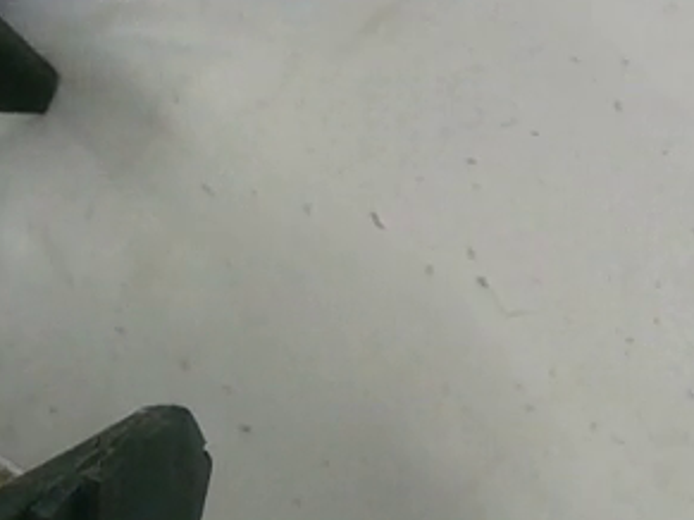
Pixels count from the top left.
Point (375, 411) lies at roughly 262 mm from the camera.
Along the optical axis, point (389, 44) is offset behind point (75, 502) by 165 mm.
As the crow flies, point (122, 139) to point (75, 502) is 167 mm.
The photo places point (122, 139) at a depth of 270 mm.
The photo places point (275, 282) at a depth of 263 mm.
The distance separating point (222, 428) and point (375, 411) is roughly 38 mm.
Point (222, 428) lies at roughly 265 mm from the camera.
